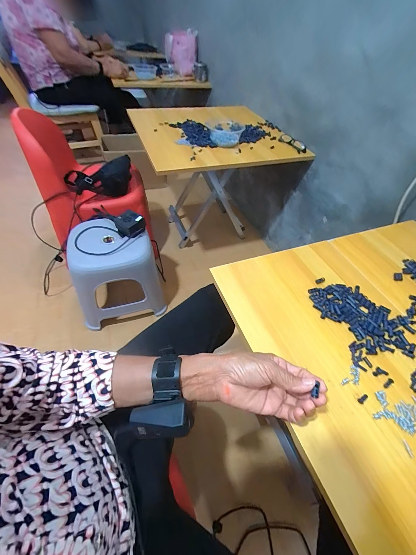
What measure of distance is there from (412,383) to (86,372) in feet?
1.494

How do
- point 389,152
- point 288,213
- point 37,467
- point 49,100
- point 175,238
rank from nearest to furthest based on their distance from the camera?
1. point 37,467
2. point 389,152
3. point 288,213
4. point 175,238
5. point 49,100

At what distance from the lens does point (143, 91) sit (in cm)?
186.5

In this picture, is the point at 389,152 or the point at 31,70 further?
the point at 31,70

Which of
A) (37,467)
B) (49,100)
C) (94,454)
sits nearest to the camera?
(37,467)

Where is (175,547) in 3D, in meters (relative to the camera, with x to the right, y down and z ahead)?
(-0.044, 0.361, 0.315)

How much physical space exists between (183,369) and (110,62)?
232.2 centimetres

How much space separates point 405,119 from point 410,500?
818 millimetres

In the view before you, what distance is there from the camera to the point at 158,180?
153.1 cm

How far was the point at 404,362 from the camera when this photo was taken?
0.365m

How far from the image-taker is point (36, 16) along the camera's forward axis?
136.4 cm

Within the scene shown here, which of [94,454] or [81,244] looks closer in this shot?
[94,454]

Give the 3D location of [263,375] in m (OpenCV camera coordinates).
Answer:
(0.064, 0.114, 0.274)

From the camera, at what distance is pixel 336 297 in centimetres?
43.5

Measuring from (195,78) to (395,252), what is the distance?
5.666ft

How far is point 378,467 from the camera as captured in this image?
0.920ft

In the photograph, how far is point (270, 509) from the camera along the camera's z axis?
0.603 m

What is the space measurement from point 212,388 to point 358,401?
209 mm

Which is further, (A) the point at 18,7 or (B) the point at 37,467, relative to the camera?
(A) the point at 18,7

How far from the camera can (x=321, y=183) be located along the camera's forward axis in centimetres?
88.9

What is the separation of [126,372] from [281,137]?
1025 millimetres

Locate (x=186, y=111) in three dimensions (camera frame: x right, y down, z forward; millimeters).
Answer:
(-107, -804, 1142)

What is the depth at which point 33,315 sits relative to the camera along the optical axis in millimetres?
910
